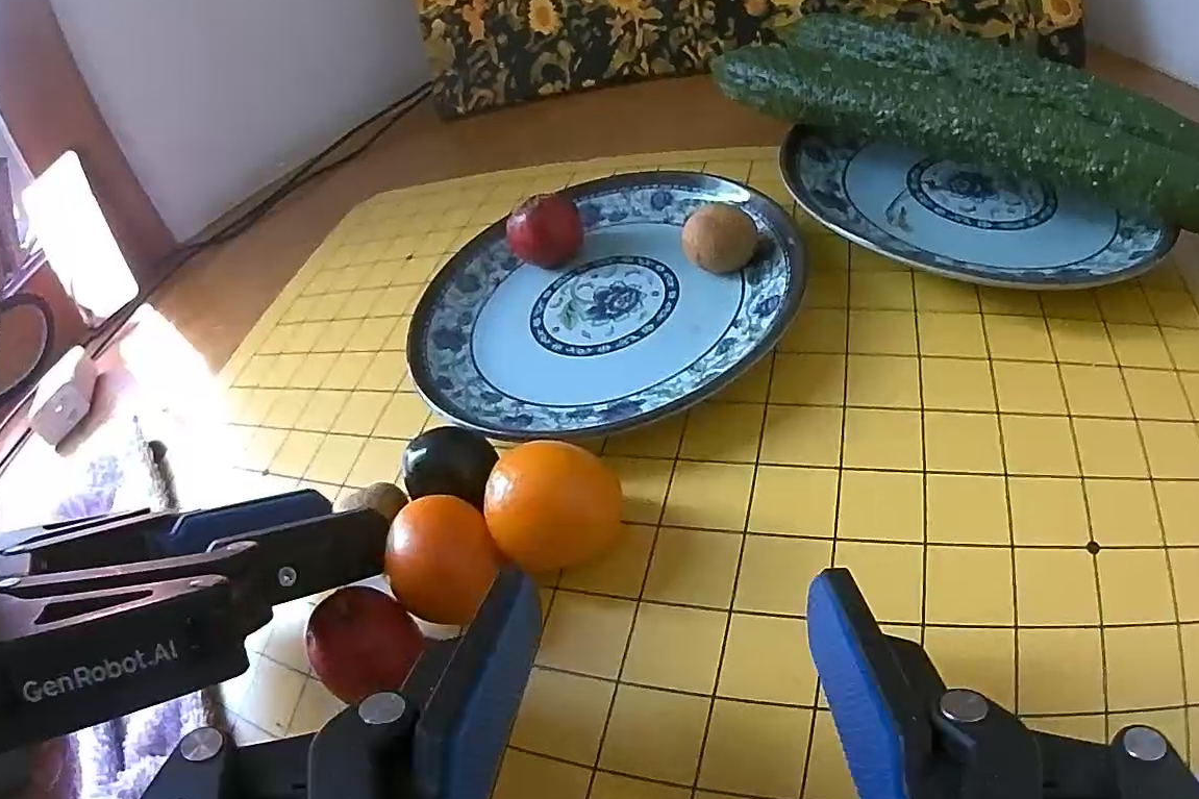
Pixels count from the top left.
Input: Please report the distance between the lens and the blue patterned plate at pixel [609, 342]. Report lengths in m. No need to be exact.
Output: 0.22
Input: I'm trying to tell which is farther from the camera, the yellow grid board or the brown fruit at pixel [719, 233].
Output: brown fruit
Input: I'm wondering whether the brown fruit at pixel [719, 233] is less wide than 0.04 meters. Yes or no?
Output: Yes.
